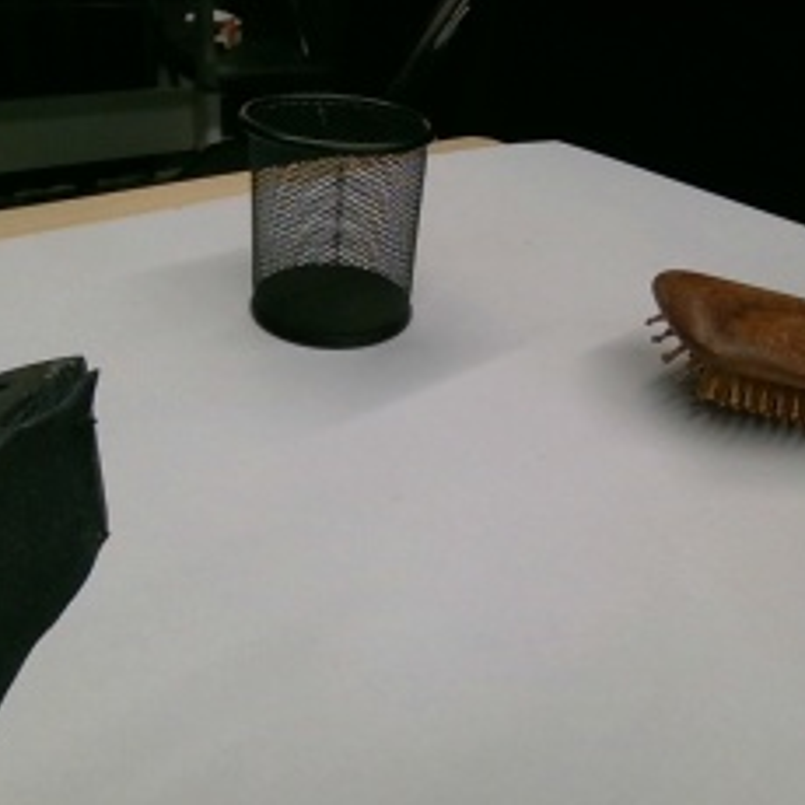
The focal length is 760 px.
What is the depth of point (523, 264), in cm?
47.6
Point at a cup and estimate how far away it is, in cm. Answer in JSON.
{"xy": [337, 222], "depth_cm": 33.3}
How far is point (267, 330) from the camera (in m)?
0.37
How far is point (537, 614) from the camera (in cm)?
24.2
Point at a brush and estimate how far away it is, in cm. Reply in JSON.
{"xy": [803, 355], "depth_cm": 31.1}
